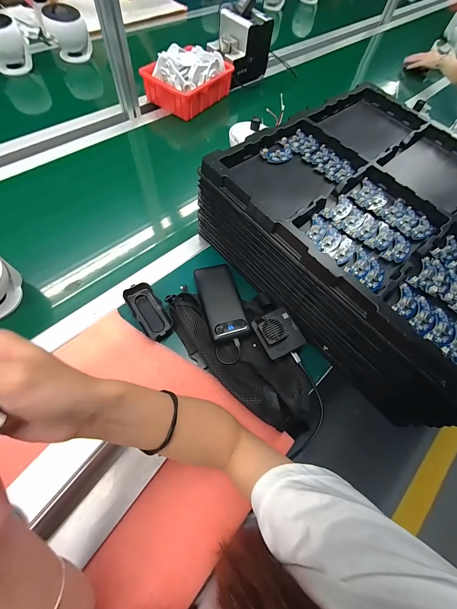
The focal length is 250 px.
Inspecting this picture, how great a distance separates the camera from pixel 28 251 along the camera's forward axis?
0.769 metres

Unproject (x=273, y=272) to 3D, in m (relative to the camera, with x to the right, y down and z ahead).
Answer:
(0.079, -0.057, 0.443)

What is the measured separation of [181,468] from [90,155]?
2.754ft

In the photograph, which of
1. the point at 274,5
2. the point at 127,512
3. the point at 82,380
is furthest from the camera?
the point at 274,5

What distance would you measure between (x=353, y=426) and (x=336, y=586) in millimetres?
1079

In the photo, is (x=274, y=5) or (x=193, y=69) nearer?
(x=193, y=69)

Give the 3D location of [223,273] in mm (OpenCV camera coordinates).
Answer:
(-11, -62, 499)

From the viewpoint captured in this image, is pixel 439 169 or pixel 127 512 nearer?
pixel 127 512

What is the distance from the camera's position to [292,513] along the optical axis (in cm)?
22.6

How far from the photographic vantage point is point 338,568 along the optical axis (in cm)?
18.0

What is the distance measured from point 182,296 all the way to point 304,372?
0.255m

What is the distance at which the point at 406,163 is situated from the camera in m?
0.538

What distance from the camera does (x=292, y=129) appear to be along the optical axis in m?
0.496

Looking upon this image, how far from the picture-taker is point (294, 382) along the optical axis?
0.407 metres

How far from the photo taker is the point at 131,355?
0.423m

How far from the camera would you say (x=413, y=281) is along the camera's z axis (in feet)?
1.215

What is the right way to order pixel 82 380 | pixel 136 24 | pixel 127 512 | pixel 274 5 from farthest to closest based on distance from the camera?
1. pixel 274 5
2. pixel 136 24
3. pixel 127 512
4. pixel 82 380

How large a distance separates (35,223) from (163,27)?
1088mm

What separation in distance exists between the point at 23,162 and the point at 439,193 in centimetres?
95.4

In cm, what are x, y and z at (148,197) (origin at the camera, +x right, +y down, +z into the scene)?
(-31.1, -41.5, 97.8)

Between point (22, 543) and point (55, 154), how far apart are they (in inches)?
32.14

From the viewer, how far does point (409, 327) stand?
12.63 inches

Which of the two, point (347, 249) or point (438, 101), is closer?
point (347, 249)
